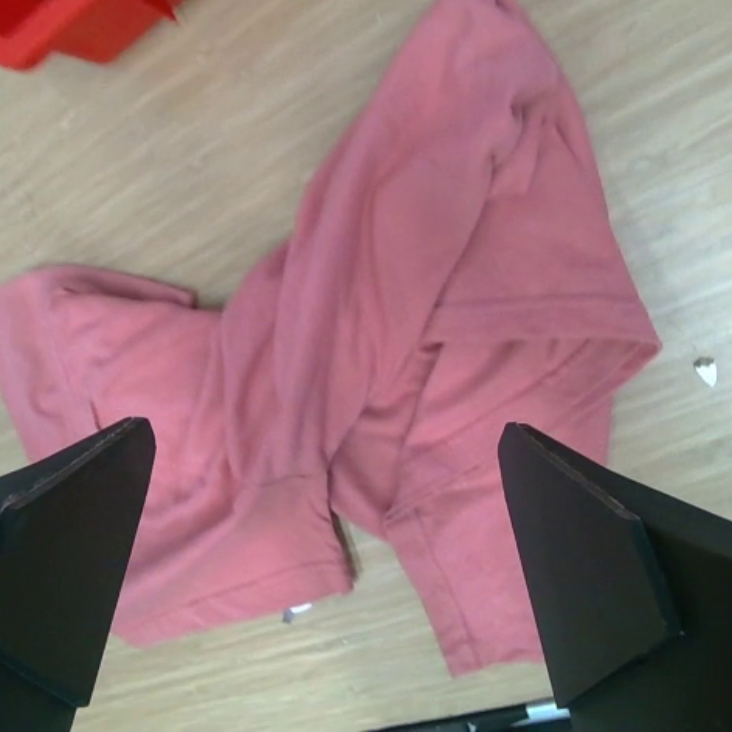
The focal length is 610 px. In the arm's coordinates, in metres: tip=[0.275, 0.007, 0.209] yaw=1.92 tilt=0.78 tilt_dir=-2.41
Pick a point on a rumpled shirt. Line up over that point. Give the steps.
Rumpled shirt: at (455, 267)
Where the gripper would land: (446, 343)
Gap right in the image ≈ 0.005 m
Gap up in the image ≈ 0.039 m
Image right, in the arm's axes = (cos(yaw), sin(yaw)) = (cos(1.92), sin(1.92)) = (-0.342, 0.940)
Image up, in the arm's axes = (-sin(yaw), cos(yaw)) = (-0.940, -0.342)
Move = gap right × image right + gap up × image up = 0.005 × (-0.342, 0.940) + 0.039 × (-0.940, -0.342) = (-0.038, -0.009) m
Target = tip + move = (0.275, 0.007) + (-0.038, -0.009) = (0.237, -0.002) m
Length of the move = √((-0.038)² + (-0.009)²) = 0.039 m
Lined up before the move (within 0.02 m)? 0.039 ≥ 0.02, so no
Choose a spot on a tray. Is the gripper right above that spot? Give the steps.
Tray: at (51, 19)
Where the gripper would land: (446, 343)
Gap right in the image ≈ -0.179 m
Gap up in the image ≈ 0.155 m
Image right, in the arm's axes = (cos(yaw), sin(yaw)) = (cos(1.92), sin(1.92)) = (-0.342, 0.940)
Image up, in the arm's axes = (-sin(yaw), cos(yaw)) = (-0.940, -0.342)
Move = gap right × image right + gap up × image up = -0.179 × (-0.342, 0.940) + 0.155 × (-0.940, -0.342) = (-0.084, -0.221) m
Target = tip + move = (0.275, 0.007) + (-0.084, -0.221) = (0.191, -0.214) m
Length of the move = √((-0.084)² + (-0.221)²) = 0.236 m
Lined up (within 0.02 m)? 0.236 ≥ 0.02, so no
